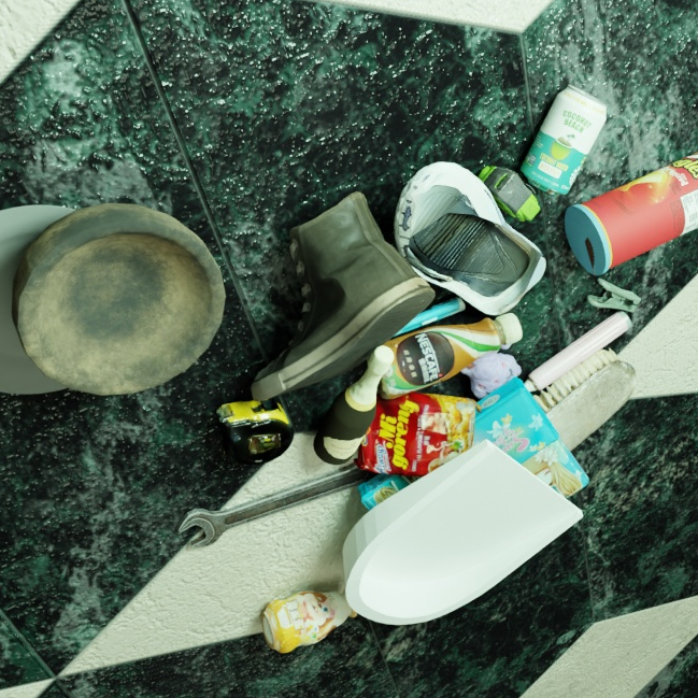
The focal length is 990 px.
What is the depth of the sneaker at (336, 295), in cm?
93.4
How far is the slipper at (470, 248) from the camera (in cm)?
99.2
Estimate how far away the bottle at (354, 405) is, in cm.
99.9
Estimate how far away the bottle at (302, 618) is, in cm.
118.0
